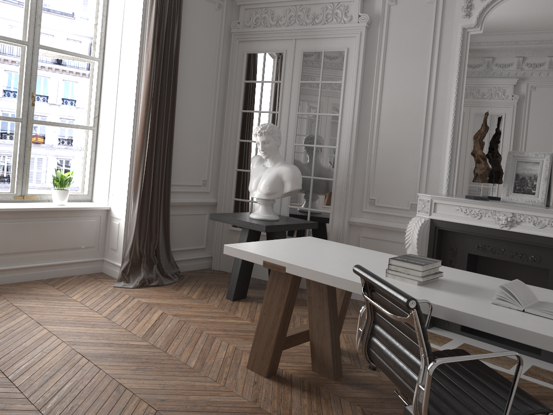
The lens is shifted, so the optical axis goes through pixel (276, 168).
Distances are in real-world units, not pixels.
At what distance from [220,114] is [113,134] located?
123 centimetres

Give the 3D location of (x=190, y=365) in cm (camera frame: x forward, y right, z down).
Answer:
(298, -54, 123)

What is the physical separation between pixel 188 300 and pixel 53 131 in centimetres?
457

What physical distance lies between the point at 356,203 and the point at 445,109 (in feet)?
4.08

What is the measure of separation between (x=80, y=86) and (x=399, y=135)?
17.8 feet

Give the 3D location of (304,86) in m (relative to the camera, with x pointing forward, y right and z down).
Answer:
(5.06, 0.30, -0.88)

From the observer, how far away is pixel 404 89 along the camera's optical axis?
15.2ft

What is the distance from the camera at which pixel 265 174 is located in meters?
4.51

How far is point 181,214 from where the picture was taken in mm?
5229

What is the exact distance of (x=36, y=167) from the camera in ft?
24.2

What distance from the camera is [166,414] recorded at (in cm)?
240

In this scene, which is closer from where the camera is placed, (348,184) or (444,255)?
(444,255)

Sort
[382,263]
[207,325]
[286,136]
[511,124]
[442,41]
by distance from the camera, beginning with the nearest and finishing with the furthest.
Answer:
[382,263] → [207,325] → [511,124] → [442,41] → [286,136]

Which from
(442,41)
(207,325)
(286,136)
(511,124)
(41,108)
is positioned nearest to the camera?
(207,325)

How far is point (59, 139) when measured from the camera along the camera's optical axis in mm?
7571

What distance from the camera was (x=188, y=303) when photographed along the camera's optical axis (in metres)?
4.18

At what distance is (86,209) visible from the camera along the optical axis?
4.74m

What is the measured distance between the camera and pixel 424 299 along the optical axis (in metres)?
2.19

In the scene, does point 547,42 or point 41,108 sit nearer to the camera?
point 547,42

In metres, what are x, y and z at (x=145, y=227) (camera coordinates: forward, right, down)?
(4.71, -1.29, 0.58)

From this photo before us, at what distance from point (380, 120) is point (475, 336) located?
212 centimetres

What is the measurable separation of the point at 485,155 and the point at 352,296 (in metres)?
1.87
